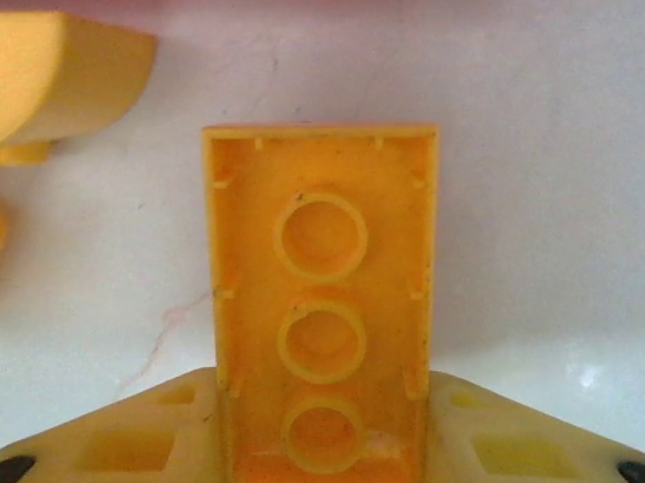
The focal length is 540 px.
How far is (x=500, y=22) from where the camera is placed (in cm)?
9.2

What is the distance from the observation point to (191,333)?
0.114 m

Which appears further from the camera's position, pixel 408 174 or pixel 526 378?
pixel 526 378

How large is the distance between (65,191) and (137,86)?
0.027 m

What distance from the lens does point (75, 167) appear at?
0.349 ft

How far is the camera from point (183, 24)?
0.097 metres

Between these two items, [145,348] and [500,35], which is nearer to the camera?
[500,35]

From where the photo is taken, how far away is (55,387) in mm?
120

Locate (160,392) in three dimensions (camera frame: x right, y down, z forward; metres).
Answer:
(-0.024, 0.023, 0.083)

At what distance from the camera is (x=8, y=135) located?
7.5 cm

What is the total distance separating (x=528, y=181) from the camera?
9.9 centimetres

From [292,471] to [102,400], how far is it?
51 millimetres

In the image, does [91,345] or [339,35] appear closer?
[339,35]

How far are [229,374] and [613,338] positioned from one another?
73 millimetres

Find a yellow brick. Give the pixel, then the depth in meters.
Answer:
(321, 276), 0.082 meters

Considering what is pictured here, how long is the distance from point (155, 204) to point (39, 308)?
0.036 meters

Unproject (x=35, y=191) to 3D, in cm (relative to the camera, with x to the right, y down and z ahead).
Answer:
(-5.8, -1.0, 10.8)

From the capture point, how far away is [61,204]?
0.109 metres
